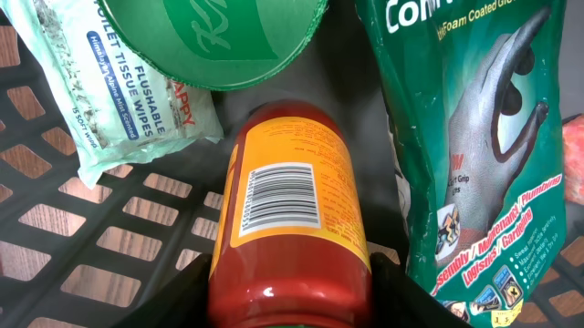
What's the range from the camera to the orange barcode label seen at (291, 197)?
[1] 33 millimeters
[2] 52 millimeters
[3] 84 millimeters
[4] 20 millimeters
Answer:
3
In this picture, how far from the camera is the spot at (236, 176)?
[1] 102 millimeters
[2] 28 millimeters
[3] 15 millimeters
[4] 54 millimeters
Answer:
1
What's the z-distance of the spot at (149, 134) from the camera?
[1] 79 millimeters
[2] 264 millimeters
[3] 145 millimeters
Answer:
3
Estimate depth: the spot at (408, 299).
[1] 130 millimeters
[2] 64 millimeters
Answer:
2
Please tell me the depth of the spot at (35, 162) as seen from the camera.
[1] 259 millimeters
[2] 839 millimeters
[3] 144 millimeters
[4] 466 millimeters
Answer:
3
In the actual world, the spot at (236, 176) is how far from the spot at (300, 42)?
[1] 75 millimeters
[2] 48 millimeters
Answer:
2
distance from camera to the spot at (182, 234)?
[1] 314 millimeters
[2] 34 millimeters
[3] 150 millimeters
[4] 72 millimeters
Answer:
3
